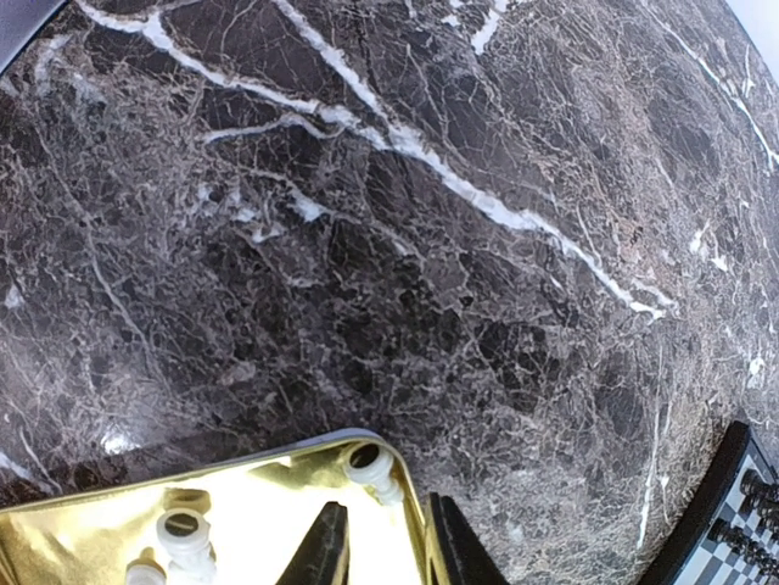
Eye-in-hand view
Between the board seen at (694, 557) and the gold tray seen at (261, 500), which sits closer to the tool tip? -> the gold tray
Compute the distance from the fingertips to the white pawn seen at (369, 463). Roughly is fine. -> 0.03 meters
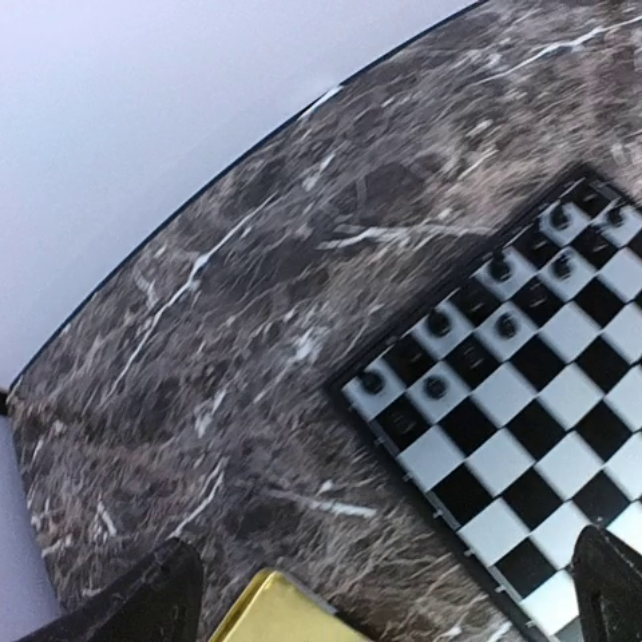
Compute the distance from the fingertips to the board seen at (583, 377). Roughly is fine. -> 0.23 meters
